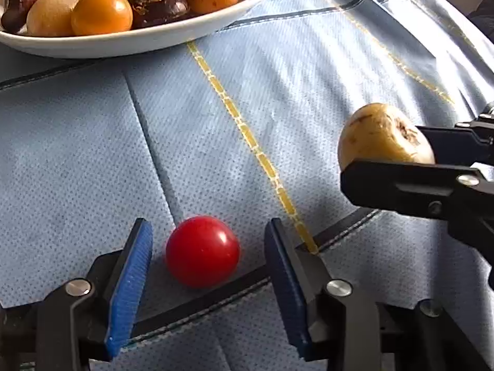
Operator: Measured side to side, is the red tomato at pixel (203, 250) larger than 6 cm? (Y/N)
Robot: N
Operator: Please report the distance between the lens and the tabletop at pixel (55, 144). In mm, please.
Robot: 159 mm
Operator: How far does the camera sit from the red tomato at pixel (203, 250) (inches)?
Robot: 4.3 in
